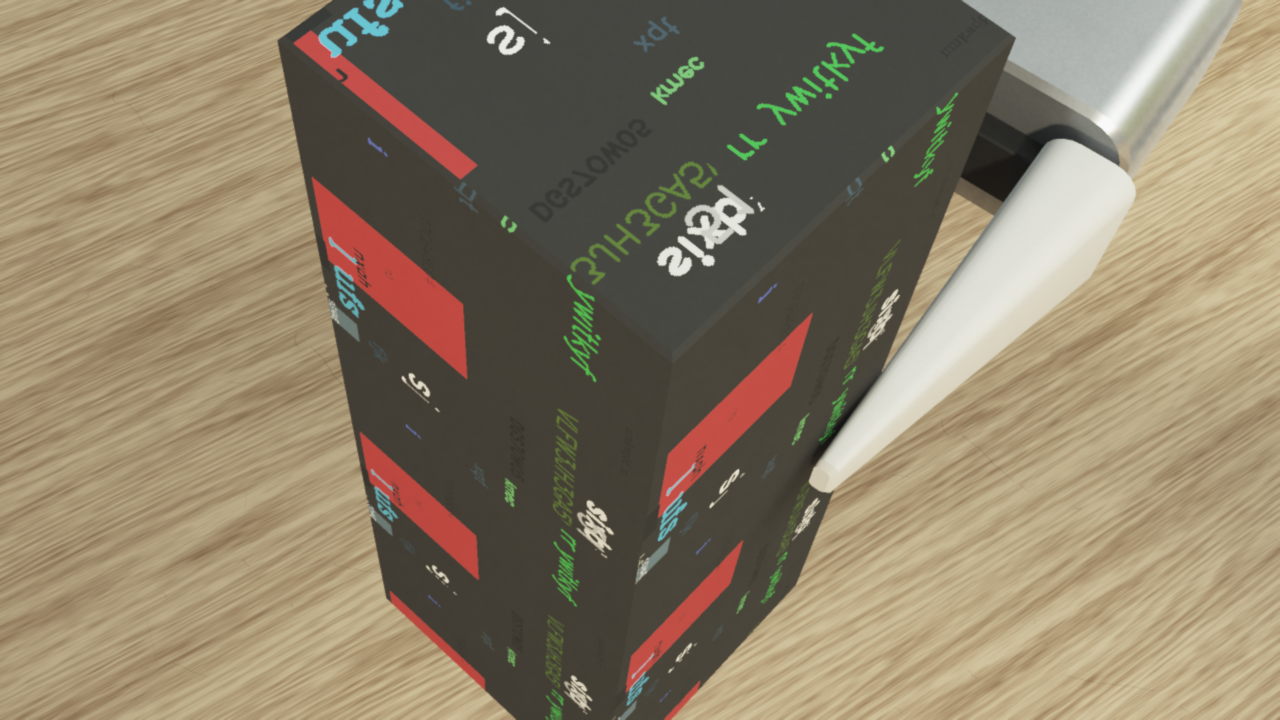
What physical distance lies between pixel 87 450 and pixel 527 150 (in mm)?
533

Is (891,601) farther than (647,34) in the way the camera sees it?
Yes

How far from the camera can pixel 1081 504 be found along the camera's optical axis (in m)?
0.670

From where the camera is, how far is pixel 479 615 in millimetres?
336

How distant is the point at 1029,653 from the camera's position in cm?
62.4

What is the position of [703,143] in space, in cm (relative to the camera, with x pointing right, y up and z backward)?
(0.8, 2.7, -20.8)

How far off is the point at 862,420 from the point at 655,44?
0.104 m

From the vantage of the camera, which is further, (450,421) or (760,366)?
(450,421)

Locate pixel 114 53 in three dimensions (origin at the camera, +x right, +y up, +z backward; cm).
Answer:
(-27.5, 16.1, -86.1)

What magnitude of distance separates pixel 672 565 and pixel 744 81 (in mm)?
89

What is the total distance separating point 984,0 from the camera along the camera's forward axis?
32.8 centimetres

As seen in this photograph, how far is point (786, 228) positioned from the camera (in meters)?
0.203

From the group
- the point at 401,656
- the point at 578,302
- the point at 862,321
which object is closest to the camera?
the point at 578,302

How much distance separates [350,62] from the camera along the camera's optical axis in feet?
0.692

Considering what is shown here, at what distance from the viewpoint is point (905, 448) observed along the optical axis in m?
0.689

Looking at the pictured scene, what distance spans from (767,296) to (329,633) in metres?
0.458

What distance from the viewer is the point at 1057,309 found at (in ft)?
2.430
